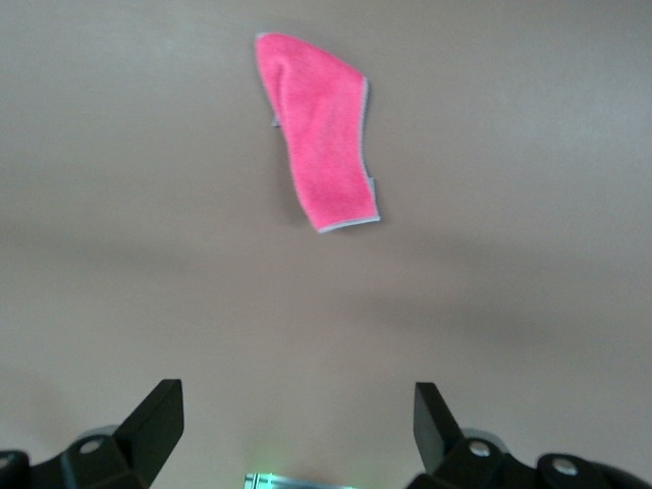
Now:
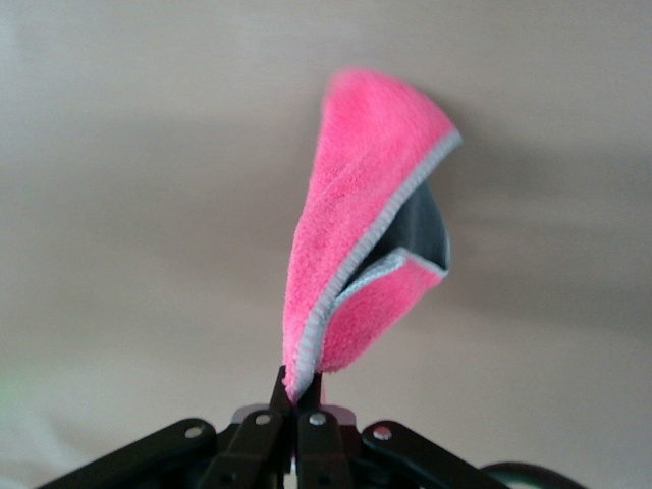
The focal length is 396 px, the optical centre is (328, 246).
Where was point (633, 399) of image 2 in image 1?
[419, 275]
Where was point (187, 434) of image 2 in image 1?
on the gripper
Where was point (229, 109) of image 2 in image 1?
[170, 66]
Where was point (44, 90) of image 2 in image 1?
out of view
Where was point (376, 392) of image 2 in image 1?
[262, 287]
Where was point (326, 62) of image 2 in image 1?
[242, 45]
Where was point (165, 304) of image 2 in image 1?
[90, 220]
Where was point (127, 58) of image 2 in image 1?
[89, 17]
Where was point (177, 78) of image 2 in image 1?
[131, 39]
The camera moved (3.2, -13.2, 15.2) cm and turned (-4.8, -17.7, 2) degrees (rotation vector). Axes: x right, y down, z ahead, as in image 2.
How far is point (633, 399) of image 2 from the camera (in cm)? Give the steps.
Match in image 1: (419, 275)
Lens distortion: small
Corrected for the turn = (419, 275) rotated by (4.8, 17.7, -2) degrees = (563, 237)
Shift in y = 237 - 399 = -162 px
Pixels from centre = 237 - 246 = -9 px
Depth = (focal length · move down - pixels from centre · move ahead) / shift = (396 · (-13.2) - (-9) · 15.2) / (-162) = (-5227.2 - (-136.8)) / (-162) = -5090.4 / (-162) = 31.4 cm
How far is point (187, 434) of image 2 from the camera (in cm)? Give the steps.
Match in image 1: it moves with the camera, so can't triangulate
Estimated depth ≈ 10.7 cm
